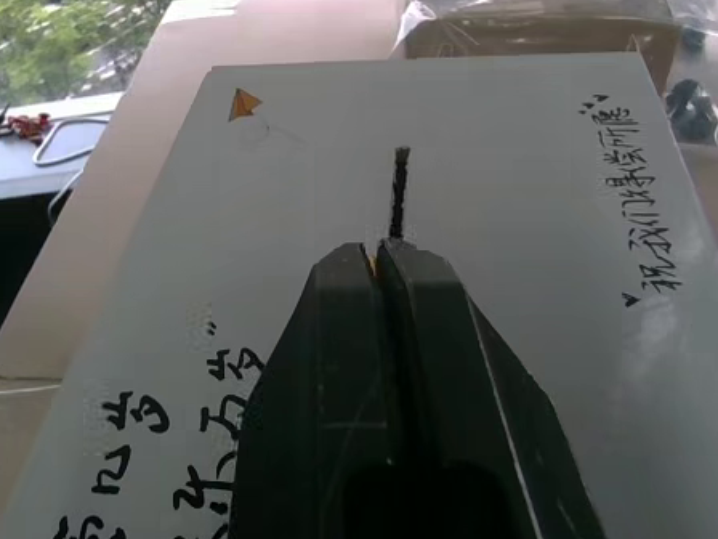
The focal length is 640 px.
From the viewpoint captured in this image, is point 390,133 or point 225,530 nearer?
point 225,530

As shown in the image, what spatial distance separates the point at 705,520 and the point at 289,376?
6.0 cm

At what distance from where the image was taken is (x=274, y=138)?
14.2 centimetres

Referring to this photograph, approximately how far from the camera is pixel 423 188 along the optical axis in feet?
0.430

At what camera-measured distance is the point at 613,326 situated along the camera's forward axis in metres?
0.105

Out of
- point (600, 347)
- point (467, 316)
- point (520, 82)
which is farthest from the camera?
point (520, 82)

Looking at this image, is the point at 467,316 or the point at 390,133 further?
the point at 390,133

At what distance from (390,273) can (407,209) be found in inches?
1.77

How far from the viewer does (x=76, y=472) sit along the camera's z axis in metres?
0.094

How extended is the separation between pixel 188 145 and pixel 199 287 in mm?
42

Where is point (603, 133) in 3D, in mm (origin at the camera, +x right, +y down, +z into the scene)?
(51, -29, 134)

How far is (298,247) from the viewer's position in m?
0.121

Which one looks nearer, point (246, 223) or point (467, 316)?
point (467, 316)

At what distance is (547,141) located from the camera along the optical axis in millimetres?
135

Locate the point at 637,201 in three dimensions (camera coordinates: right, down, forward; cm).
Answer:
(5.1, -1.3, 11.9)

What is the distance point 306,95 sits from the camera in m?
0.149

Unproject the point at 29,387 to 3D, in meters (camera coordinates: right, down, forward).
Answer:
(-0.125, 0.045, 0.233)

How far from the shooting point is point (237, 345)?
0.108 meters

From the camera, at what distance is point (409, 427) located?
0.214 ft

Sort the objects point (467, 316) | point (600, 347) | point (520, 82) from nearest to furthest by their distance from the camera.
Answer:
point (467, 316) → point (600, 347) → point (520, 82)

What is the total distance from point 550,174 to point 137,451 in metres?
0.093

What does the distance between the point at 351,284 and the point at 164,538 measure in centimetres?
4.4
